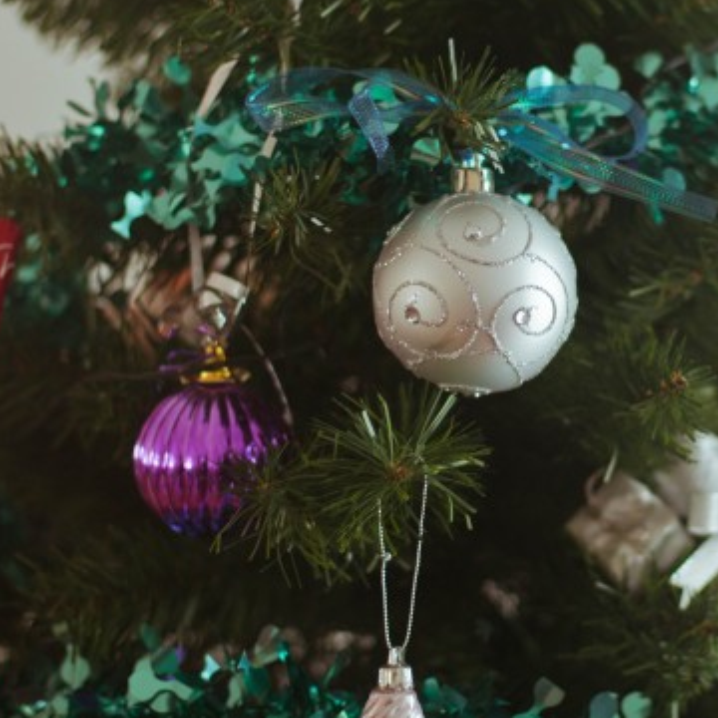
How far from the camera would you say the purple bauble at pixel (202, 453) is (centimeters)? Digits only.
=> 66.2
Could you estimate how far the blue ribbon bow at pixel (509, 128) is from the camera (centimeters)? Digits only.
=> 65.9
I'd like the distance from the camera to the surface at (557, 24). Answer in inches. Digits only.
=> 29.6
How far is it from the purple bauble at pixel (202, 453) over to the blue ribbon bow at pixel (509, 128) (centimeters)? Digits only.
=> 14.1
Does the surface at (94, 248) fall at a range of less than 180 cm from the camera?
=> yes
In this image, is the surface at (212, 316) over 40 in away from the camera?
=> no
